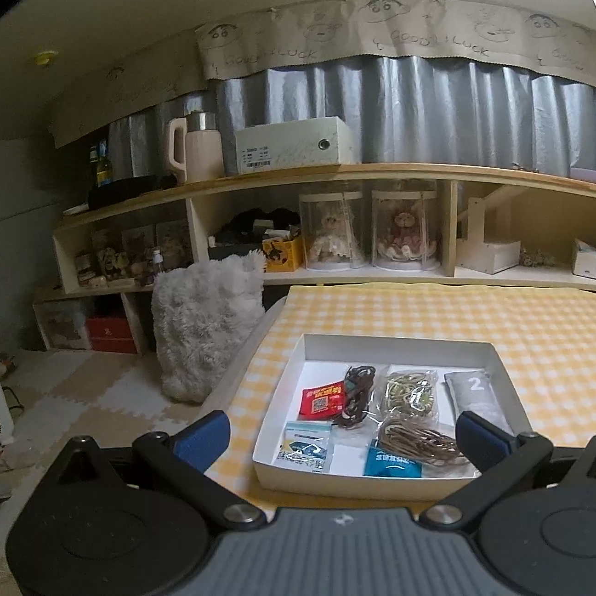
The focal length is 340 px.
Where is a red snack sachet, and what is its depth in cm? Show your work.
Position in the image: (321, 401)
Opposite edges: (300, 406), (345, 397)
Span in pixels = √((345 - 300)² + (406 - 397)²) = 46 px
Actual span ≈ 6.5 cm
Distance from the camera = focal length · actual span / span in pixels = 340 · 6.5 / 46 = 48.0 cm
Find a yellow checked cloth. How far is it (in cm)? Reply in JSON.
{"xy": [576, 354], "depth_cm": 56.2}
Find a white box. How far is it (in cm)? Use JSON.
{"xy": [324, 140], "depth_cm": 70.4}
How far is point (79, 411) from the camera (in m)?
0.795
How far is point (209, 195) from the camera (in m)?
0.887
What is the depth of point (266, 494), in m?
0.350
